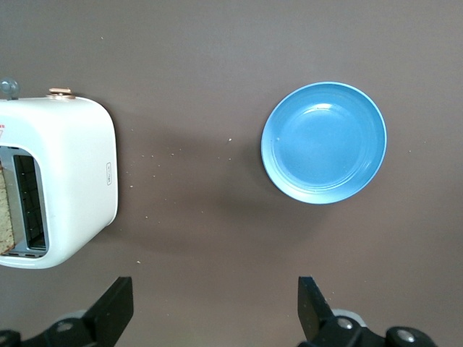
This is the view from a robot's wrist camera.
The blue plate has a width of 7.8 inches.
As the crow flies, the blue plate at [323, 142] to the white toaster at [64, 180] is 15.2 inches.
When the bread slice and the blue plate are compared by camera distance, the farther is the blue plate.
